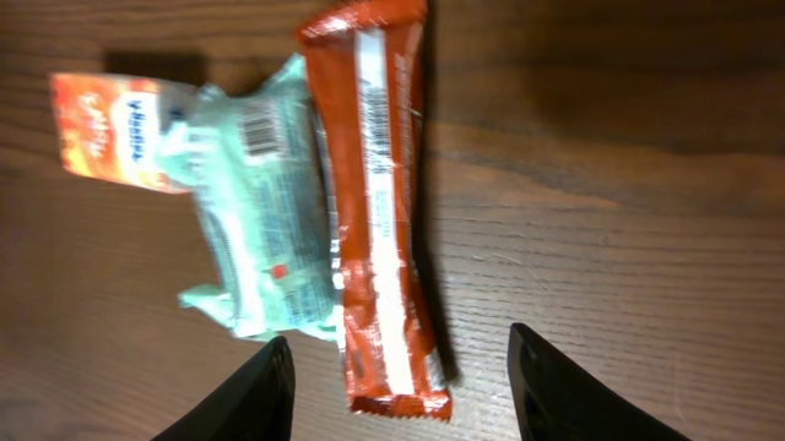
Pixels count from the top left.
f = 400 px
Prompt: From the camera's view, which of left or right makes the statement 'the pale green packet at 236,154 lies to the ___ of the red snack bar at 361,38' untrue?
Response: Right

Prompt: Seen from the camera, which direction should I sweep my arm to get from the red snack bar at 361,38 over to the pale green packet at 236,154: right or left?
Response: Left

